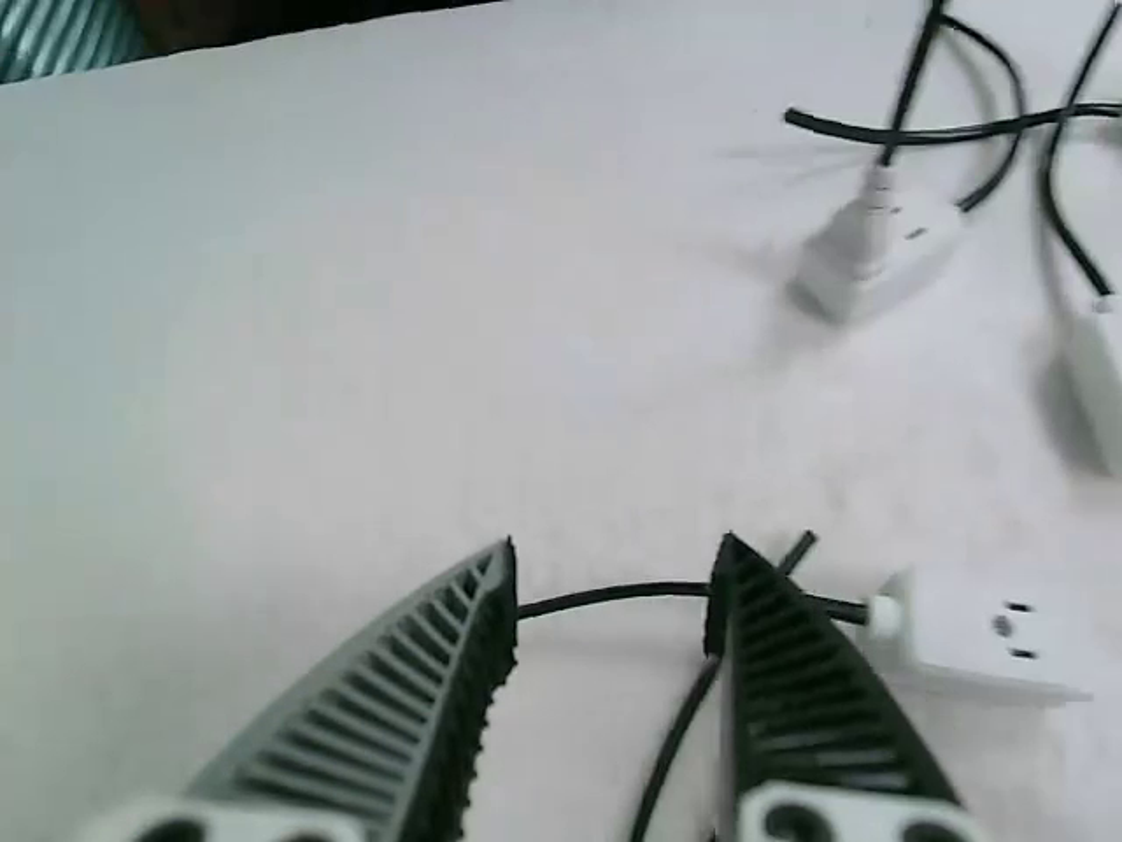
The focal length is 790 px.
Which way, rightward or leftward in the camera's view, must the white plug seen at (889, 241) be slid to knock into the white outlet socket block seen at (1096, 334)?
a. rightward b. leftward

a.

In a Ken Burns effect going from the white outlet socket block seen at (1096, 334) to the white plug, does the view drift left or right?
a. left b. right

a.

